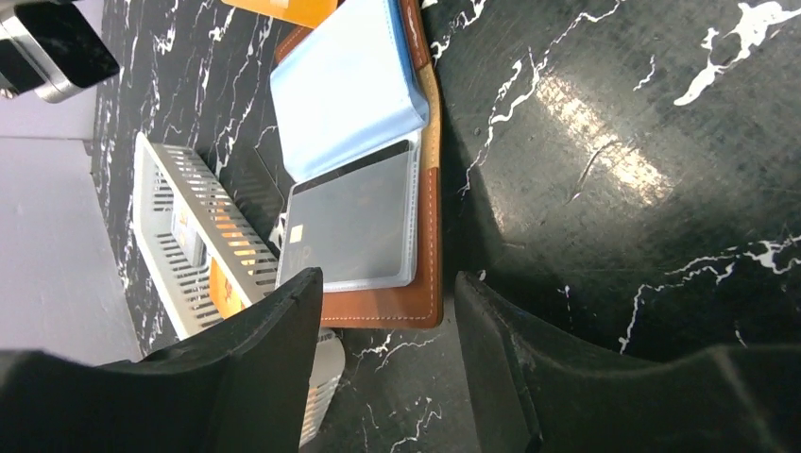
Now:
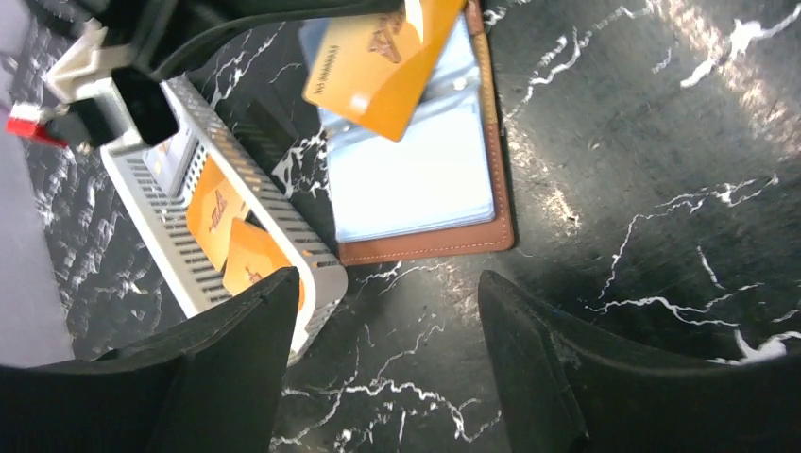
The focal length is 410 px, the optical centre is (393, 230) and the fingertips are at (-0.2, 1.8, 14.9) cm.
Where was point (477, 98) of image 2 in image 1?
[420, 141]
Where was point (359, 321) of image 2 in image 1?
[361, 399]
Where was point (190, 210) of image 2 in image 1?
[210, 280]
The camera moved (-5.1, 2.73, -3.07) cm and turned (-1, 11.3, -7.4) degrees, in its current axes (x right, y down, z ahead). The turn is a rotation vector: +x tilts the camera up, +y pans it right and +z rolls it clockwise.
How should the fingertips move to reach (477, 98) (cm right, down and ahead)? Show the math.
Same point in image 1: (420, 141)
Lens distortion: small
Corrected for the turn = (420, 141) rotated by (1, -11.3, 7.4) degrees = (351, 132)
Parallax in x = 351 - 477 = -126 px
Pixels from centre = 351 - 393 = -42 px
Depth = (focal length × move right - pixels from centre × move ahead) / parallax = (410 × (-5.1) - (-42) × (-3.07)) / (-126) = (-2091 - 128.94) / (-126) = -2219.94 / (-126) = 17.6 cm
Right of the camera = (x - centre x) × depth / focal length = (477 - 393) × 17.6 / 410 = 3.6 cm
Down from the camera = (y - centre y) × depth / focal length = (98 - 230) × 17.6 / 410 = -5.7 cm
Offset = (right, down, depth) - fingertips = (3.6, -5.7, 17.6) - (-0.2, 1.8, 14.9) = (3.8, -7.5, 2.7) cm
Between the fingers? no
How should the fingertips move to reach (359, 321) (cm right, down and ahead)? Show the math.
Same point in image 1: (361, 399)
Lens distortion: small
Corrected for the turn = (361, 399) rotated by (1, -11.3, 7.4) degrees = (256, 386)
Parallax in x = 256 - 359 = -103 px
Pixels from centre = 256 - 393 = -137 px
Depth = (focal length × move right - pixels from centre × move ahead) / parallax = (410 × (-5.1) - (-137) × (-3.07)) / (-103) = (-2091 - 420.59) / (-103) = -2511.59 / (-103) = 24.4 cm
Right of the camera = (x - centre x) × depth / focal length = (359 - 393) × 24.4 / 410 = -2.0 cm
Down from the camera = (y - centre y) × depth / focal length = (321 - 230) × 24.4 / 410 = 5.4 cm
Offset = (right, down, depth) - fingertips = (-2.0, 5.4, 24.4) - (-0.2, 1.8, 14.9) = (-1.8, 3.6, 9.5) cm
Between the fingers? no
